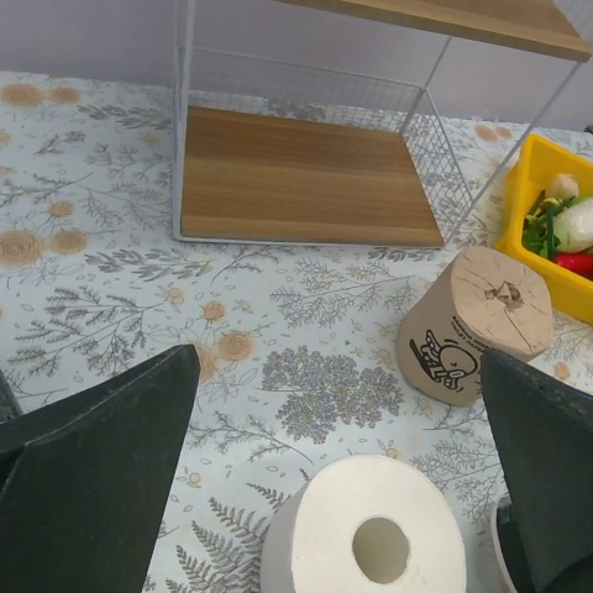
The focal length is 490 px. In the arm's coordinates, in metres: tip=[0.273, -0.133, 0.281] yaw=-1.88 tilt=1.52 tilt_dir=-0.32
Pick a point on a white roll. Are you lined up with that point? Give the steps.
White roll: at (370, 528)
Going straight down, the gripper lands at: (223, 530)
Gap right in the image: about 0.076 m
Gap up in the image: about -0.010 m
Image right, in the arm's axes = (cos(yaw), sin(yaw)) = (cos(-1.88), sin(-1.88)) = (-0.304, -0.953)
Image up, in the arm's axes = (-sin(yaw), cos(yaw)) = (0.953, -0.304)
Move = gap right * image right + gap up * image up = 0.076 * (-0.304, -0.953) + (-0.010) * (0.953, -0.304) = (-0.033, -0.069) m
Goal = tip + move = (0.273, -0.133) + (-0.033, -0.069) = (0.240, -0.202) m
Distance to move = sqrt((-0.033)^2 + (-0.069)^2) = 0.076 m
Lined up (within 0.02 m)? 0.076 >= 0.02, so no
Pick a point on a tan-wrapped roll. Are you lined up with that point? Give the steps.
Tan-wrapped roll: at (488, 302)
Going straight down, the gripper lands at: (223, 530)
Gap right in the image: about 0.174 m
Gap up in the image: about 0.163 m
Image right, in the arm's axes = (cos(yaw), sin(yaw)) = (cos(-1.88), sin(-1.88)) = (-0.304, -0.953)
Image up, in the arm's axes = (-sin(yaw), cos(yaw)) = (0.953, -0.304)
Move = gap right * image right + gap up * image up = 0.174 * (-0.304, -0.953) + 0.163 * (0.953, -0.304) = (0.102, -0.215) m
Goal = tip + move = (0.273, -0.133) + (0.102, -0.215) = (0.375, -0.348) m
Distance to move = sqrt(0.102^2 + (-0.215)^2) = 0.238 m
Lined up (within 0.02 m)? 0.238 >= 0.02, so no
